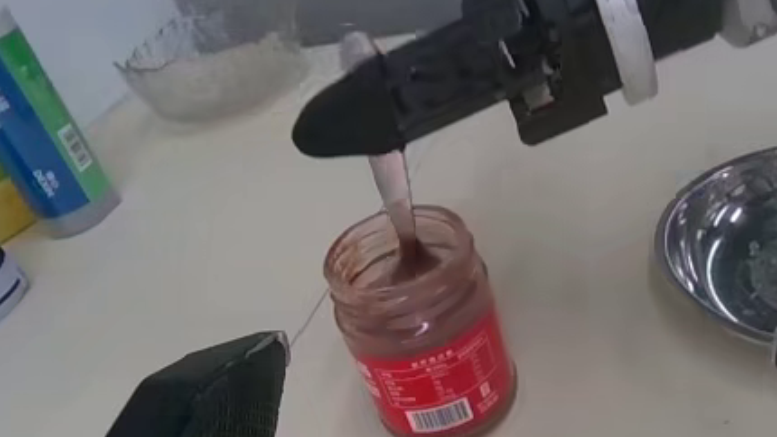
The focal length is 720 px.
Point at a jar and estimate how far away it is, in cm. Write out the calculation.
Location: (420, 325)
Edge pixels: (349, 348), (494, 307)
Size in the image = sqrt((494 - 349)^2 + (348 - 307)^2) = 151 px
True size ≈ 5.2 cm
Distance from the camera = focal length * true size / size in the image = 720 * 5.2 / 151 = 24.8 cm
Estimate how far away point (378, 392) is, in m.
0.258
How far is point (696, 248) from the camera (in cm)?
31.0
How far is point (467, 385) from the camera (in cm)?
25.4
